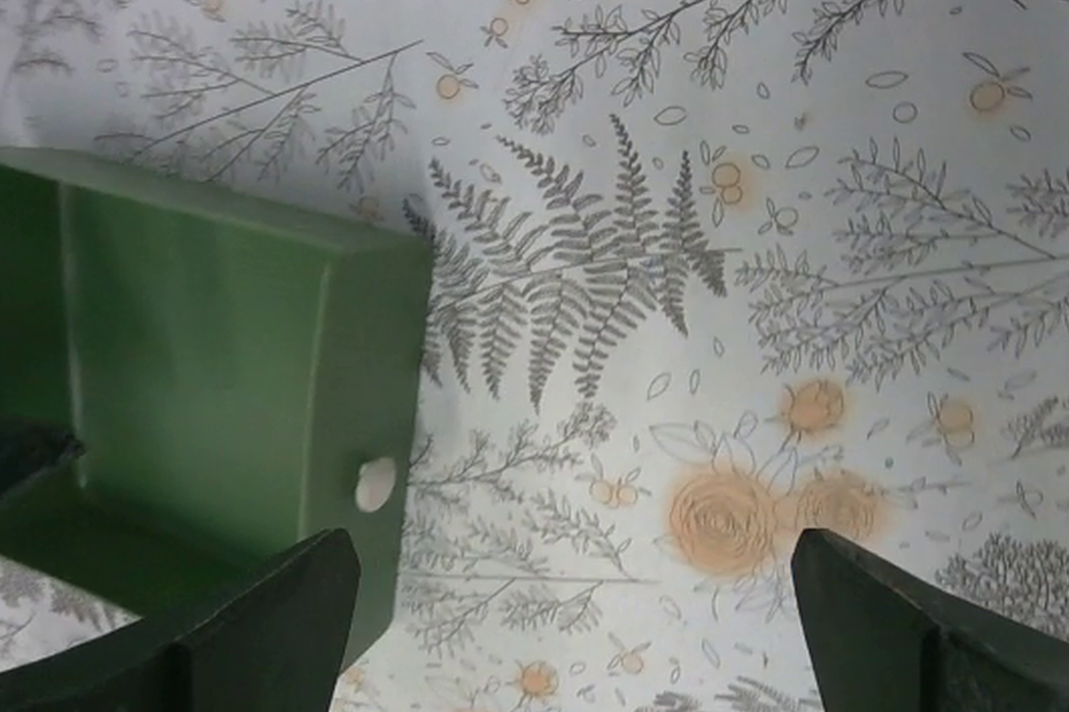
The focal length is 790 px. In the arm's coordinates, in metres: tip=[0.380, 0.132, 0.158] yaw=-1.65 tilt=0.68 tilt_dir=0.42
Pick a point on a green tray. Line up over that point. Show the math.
Green tray: at (222, 339)
Where the gripper would land: (724, 394)
Gap right in the picture ≈ -0.224 m
Gap up in the picture ≈ 0.010 m
Picture right, in the arm's axes = (cos(yaw), sin(yaw)) = (cos(-1.65), sin(-1.65)) = (-0.079, -0.997)
Picture up, in the arm's axes = (-sin(yaw), cos(yaw)) = (0.997, -0.079)
Move = gap right × picture right + gap up × picture up = -0.224 × (-0.079, -0.997) + 0.010 × (0.997, -0.079) = (0.028, 0.223) m
Target = tip + move = (0.380, 0.132) + (0.028, 0.223) = (0.408, 0.355) m
Length of the move = √(0.028² + 0.223²) = 0.225 m
Lined up to begin with (within 0.02 m)? 0.225 ≥ 0.02, so no
